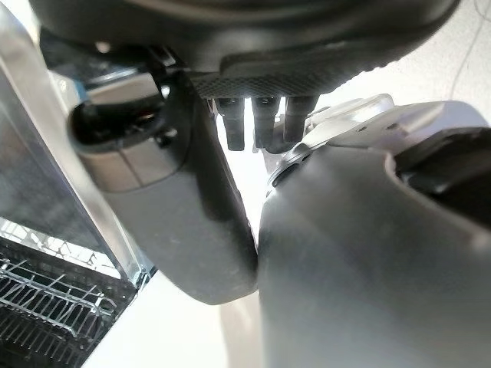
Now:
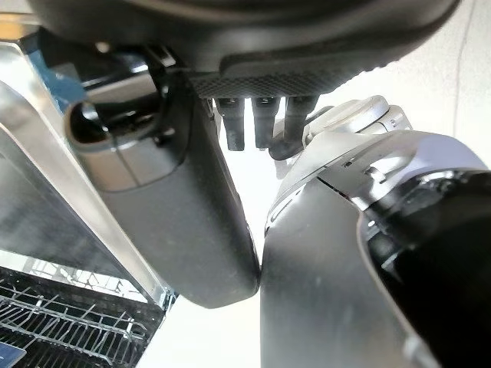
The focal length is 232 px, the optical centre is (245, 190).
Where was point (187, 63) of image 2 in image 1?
on the gripper
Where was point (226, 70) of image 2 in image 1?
on the gripper
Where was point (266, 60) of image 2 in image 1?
on the gripper
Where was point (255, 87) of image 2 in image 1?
on the gripper
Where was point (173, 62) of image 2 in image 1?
on the gripper
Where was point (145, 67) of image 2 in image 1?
moved
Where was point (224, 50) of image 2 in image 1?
on the gripper
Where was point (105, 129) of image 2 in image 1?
on the gripper
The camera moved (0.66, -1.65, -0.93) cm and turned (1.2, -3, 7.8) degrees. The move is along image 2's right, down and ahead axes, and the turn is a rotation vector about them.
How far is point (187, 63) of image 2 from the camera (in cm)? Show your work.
In image 1: it moves with the camera, so can't triangulate
Depth ≈ 6.0 cm
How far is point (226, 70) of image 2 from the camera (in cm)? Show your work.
In image 1: it moves with the camera, so can't triangulate
Depth ≈ 6.5 cm
